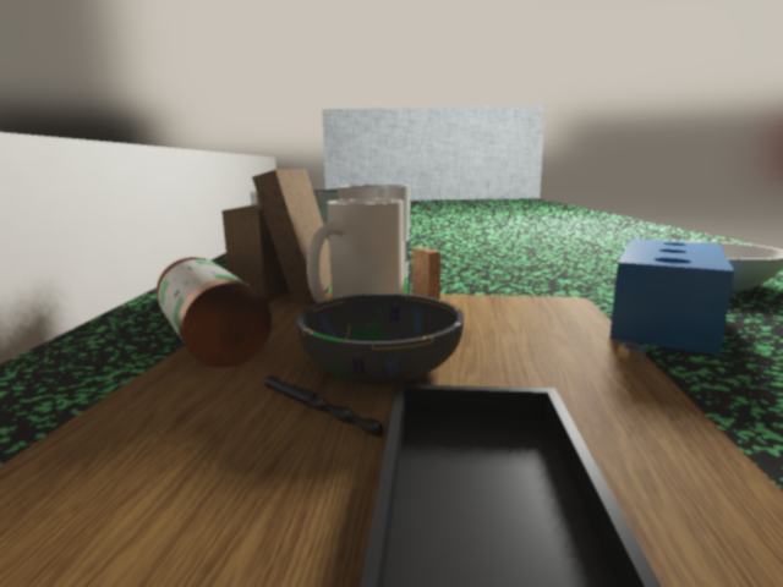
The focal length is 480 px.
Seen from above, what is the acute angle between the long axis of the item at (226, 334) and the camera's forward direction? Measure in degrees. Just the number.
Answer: 33
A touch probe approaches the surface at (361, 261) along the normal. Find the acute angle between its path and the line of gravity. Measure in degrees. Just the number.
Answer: 90
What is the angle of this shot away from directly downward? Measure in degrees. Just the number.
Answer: 75
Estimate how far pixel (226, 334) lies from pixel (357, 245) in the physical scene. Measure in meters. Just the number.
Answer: 0.124
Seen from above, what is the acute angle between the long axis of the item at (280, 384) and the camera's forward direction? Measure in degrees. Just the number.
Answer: 50
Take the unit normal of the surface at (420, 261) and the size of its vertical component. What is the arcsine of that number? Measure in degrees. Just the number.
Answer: 0
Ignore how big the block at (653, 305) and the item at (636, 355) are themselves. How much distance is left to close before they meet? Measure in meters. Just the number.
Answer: 0.026
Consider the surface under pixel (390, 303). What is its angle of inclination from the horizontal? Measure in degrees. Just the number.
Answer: 84
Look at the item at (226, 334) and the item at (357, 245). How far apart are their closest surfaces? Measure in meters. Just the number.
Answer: 0.038
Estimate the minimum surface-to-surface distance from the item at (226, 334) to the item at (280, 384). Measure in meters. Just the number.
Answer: 0.046
